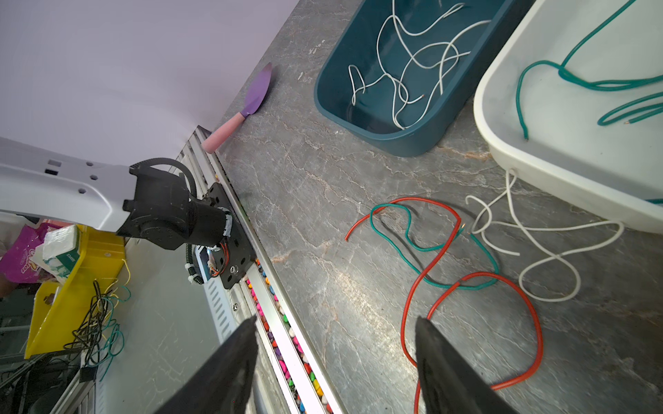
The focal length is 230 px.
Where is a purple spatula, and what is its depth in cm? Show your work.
Pixel: (256, 92)
Edge pixels: (208, 153), (271, 74)
Apparent size = √((271 - 208)² + (153 - 74)²) = 101 px
True size ≈ 19.5 cm
Distance = focal length · true size / apparent size = 230 · 19.5 / 101 = 44.4 cm
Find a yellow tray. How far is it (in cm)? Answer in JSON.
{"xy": [58, 318], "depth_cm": 53.9}
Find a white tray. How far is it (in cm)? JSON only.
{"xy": [597, 166], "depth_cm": 17.9}
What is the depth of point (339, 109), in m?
0.316
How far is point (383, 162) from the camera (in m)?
0.282
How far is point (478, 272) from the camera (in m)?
0.198
